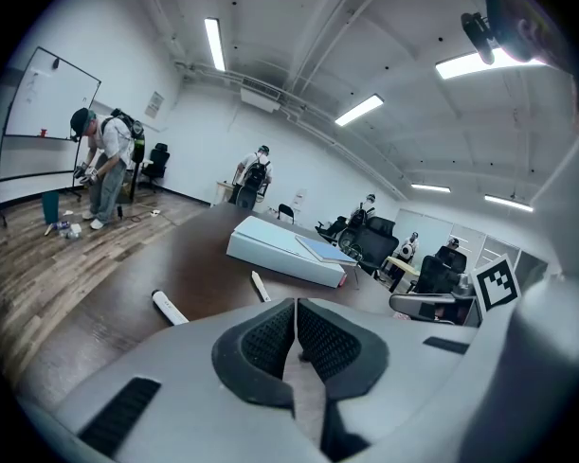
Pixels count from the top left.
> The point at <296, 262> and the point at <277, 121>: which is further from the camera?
The point at <277, 121>
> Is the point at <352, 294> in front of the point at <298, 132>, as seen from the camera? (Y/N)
Y
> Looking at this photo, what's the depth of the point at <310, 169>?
Approx. 12.2 feet
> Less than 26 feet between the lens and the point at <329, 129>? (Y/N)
Y
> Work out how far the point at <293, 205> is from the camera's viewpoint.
Approx. 12.5 feet
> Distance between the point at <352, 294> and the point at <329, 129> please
Approx. 14.2 feet
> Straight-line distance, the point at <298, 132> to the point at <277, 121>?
Approx. 2.0 feet
